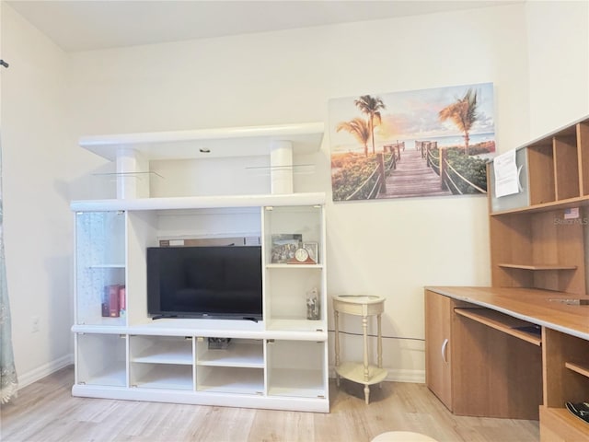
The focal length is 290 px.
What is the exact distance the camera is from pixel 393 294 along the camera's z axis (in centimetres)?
246

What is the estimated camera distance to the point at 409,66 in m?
2.49

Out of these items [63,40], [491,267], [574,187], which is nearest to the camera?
[574,187]

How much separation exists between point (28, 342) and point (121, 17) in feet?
9.24

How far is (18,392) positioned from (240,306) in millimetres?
1834

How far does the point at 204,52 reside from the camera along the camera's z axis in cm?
271

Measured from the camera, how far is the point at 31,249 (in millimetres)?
2467

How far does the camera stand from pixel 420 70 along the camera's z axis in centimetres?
248

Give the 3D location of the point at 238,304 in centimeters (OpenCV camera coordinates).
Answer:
(-44, 67, 232)

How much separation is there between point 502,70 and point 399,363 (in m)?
2.58

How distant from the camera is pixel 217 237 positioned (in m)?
2.56

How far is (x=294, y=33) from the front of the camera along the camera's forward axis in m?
2.61

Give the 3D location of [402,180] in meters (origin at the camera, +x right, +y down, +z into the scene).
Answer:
(0.92, -0.35, 2.46)

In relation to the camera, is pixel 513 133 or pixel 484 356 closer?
pixel 484 356

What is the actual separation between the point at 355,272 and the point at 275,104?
1.65 m

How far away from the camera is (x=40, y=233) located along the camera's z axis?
8.37 feet

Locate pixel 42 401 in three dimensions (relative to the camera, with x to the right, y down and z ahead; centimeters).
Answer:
(-184, 132, 212)

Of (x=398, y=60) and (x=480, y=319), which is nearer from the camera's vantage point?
(x=480, y=319)

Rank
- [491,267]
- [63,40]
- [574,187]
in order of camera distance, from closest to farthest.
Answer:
[574,187]
[491,267]
[63,40]

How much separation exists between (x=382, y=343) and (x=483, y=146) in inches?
71.9

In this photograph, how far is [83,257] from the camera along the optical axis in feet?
7.55

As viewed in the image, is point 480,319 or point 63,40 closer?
point 480,319

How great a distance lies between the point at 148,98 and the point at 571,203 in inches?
132
